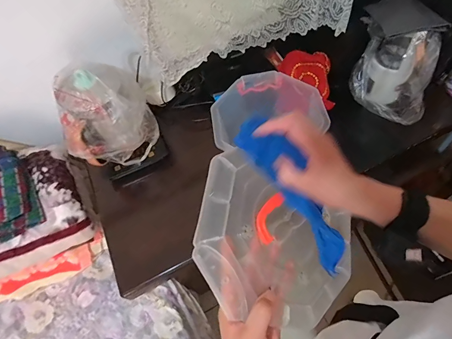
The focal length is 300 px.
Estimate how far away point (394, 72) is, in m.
0.797
